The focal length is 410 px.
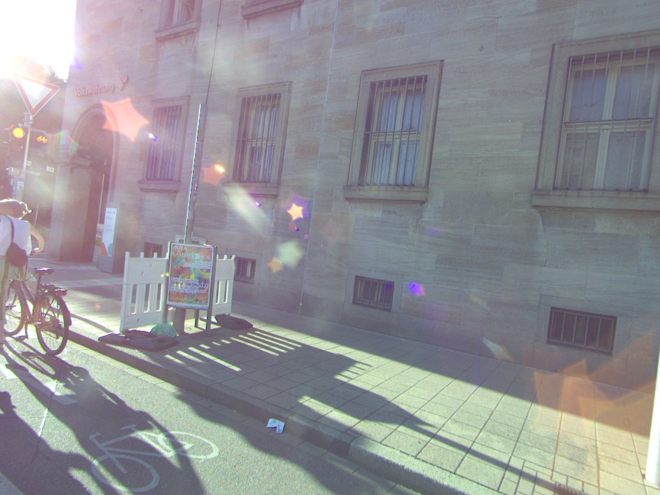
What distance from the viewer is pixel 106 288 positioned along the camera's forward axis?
9.45m

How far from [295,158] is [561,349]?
19.7 ft

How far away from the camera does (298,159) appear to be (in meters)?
8.73

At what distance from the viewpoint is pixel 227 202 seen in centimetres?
977

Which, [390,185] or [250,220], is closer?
[390,185]

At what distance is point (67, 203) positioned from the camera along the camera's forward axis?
13826 millimetres

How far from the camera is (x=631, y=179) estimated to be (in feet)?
19.1

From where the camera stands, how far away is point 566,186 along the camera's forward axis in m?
6.26

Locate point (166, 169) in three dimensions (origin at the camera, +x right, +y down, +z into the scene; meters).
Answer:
(-4.55, -2.08, 11.50)

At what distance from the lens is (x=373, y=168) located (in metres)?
8.09

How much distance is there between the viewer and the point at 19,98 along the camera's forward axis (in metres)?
8.08

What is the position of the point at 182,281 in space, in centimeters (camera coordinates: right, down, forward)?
(-208, 46, 580)

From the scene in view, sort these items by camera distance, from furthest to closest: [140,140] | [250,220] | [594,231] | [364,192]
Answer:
[140,140] → [250,220] → [364,192] → [594,231]

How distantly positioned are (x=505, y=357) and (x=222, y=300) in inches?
184

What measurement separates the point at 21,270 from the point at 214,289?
2231 millimetres

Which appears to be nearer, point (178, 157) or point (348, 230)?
point (348, 230)

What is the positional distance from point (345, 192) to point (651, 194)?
186 inches

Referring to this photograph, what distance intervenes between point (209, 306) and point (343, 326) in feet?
9.00

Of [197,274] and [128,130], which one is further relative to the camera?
[128,130]

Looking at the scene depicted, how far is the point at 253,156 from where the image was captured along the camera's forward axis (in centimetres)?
963

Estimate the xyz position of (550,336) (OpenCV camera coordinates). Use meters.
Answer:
(3.33, 1.30, 6.05)

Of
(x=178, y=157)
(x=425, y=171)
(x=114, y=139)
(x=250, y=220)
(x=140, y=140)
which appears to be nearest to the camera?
(x=425, y=171)

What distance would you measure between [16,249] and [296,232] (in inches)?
190
